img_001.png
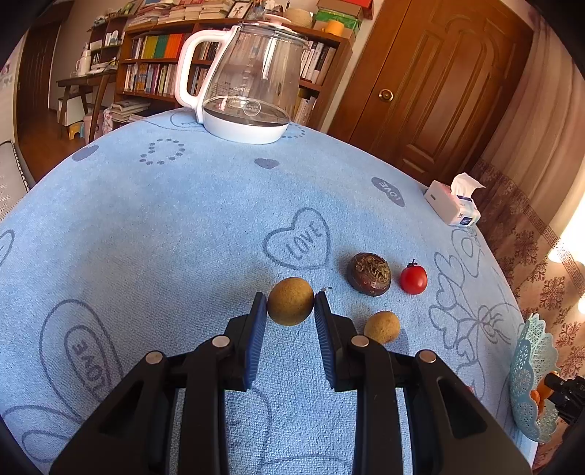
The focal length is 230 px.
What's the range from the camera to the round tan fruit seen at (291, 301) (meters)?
I'd say 0.115 m.
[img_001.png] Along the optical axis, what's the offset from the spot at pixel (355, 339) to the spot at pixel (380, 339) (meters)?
By about 0.057 m.
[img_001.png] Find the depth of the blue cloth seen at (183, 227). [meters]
Approximately 0.163 m.
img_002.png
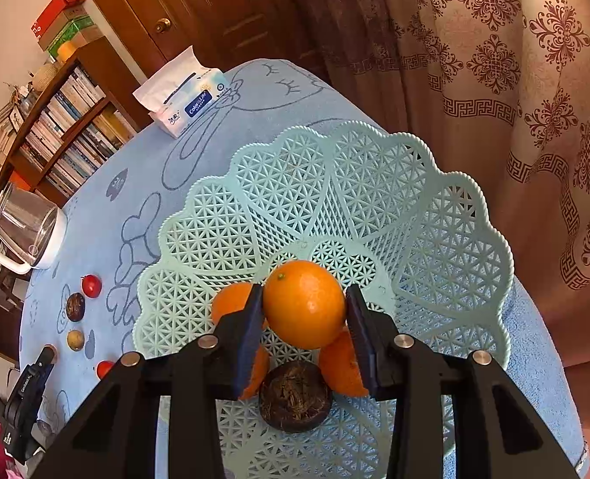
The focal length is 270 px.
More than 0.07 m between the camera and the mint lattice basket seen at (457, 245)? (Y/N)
Y.
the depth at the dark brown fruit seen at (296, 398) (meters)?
The depth is 0.115 m.
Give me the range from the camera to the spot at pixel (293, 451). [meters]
Roughly 0.105 m.
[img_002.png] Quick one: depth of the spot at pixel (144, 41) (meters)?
0.771 m or so.
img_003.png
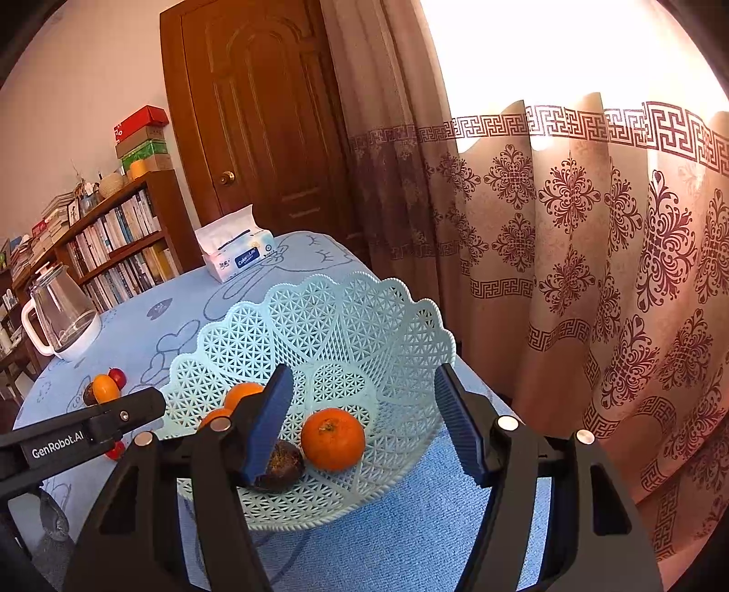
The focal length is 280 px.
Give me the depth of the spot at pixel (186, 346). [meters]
0.306 m or so.
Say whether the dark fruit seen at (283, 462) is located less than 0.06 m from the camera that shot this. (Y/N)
N.
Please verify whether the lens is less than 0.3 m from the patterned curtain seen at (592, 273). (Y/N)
N.
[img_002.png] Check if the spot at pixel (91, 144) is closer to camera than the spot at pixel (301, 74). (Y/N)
N.
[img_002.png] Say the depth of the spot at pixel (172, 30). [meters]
Its depth is about 0.774 m.
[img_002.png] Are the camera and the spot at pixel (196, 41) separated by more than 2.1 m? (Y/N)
N.
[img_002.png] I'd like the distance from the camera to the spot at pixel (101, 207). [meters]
It's about 0.371 m away.
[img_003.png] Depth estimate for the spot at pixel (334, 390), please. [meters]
Estimated at 0.209 m.
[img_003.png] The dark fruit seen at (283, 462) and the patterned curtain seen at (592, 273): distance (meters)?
About 0.557 m.
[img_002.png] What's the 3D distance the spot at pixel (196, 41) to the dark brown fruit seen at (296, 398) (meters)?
Roughly 1.258 m.
